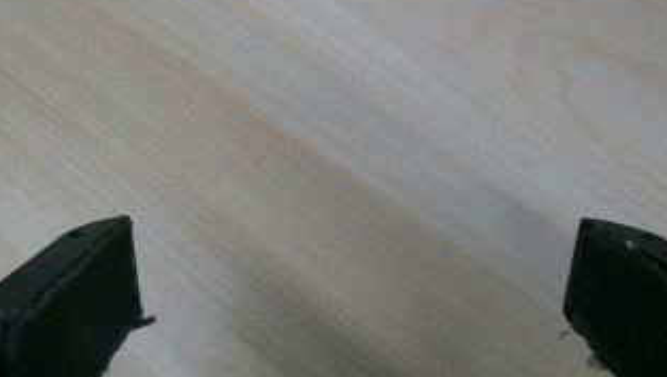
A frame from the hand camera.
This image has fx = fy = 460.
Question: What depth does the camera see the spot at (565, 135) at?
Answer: Around 14.4 centimeters

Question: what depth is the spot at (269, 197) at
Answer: Around 14.1 centimeters

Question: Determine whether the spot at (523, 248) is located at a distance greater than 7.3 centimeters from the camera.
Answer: Yep

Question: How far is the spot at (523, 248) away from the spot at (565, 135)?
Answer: Around 3.8 centimeters

